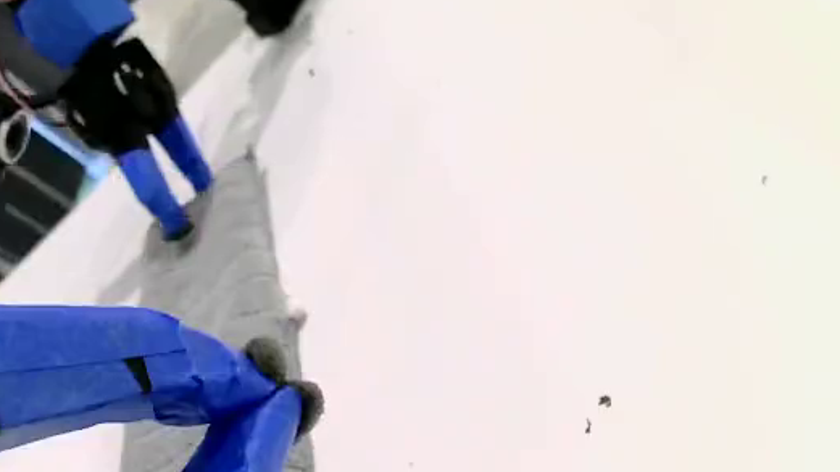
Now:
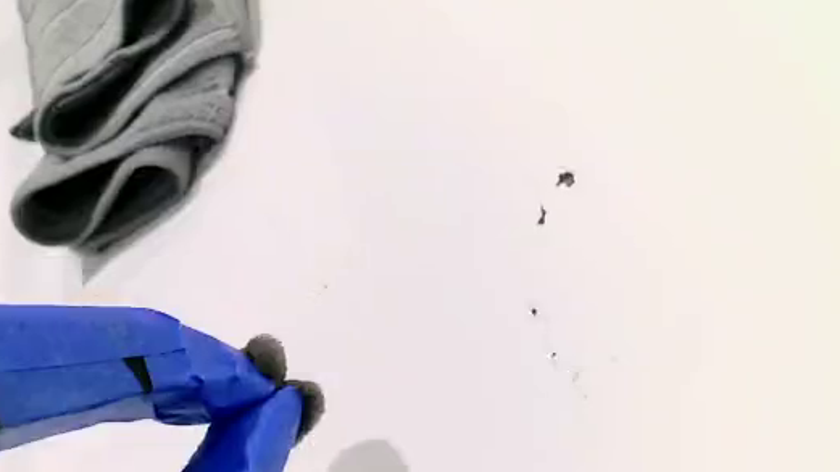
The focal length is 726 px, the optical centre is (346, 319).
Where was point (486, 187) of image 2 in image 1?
[524, 429]
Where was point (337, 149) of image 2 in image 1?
[403, 385]
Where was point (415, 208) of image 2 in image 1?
[468, 439]
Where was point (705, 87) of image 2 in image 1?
[681, 378]
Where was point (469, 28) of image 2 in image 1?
[509, 309]
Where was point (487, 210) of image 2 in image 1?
[526, 447]
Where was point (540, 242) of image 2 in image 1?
out of view
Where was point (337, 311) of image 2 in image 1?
out of view
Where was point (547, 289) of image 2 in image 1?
out of view
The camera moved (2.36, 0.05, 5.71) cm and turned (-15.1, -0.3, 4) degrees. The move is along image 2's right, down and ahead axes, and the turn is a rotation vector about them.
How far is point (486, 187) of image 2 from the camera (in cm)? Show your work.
In image 1: (524, 429)
Lens distortion: small
Without the rotation = (524, 429) rotated by (15.1, 0.3, -4) degrees = (528, 224)
Shift in x = 528 − 486 = 42 px
Pixels from centre = 528 − 346 = 182 px
Depth = (focal length × move right − pixels from centre × move ahead) ÷ shift = (726 × 2.36 − 182 × 5.71) ÷ 42 = (1713.36 − 1039.22) ÷ 42 = 674.14 ÷ 42 = 16.1 cm
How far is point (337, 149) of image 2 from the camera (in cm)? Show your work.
In image 1: (403, 385)
Lens distortion: small
Without the rotation = (403, 385) rotated by (15.1, 0.3, -4) degrees = (405, 188)
Shift in x = 405 − 337 = 68 px
Pixels from centre = 405 − 346 = 59 px
Depth = (focal length × move right − pixels from centre × move ahead) ÷ shift = (726 × 2.36 − 59 × 5.71) ÷ 68 = (1713.36 − 336.89) ÷ 68 = 1376.47 ÷ 68 = 20.2 cm
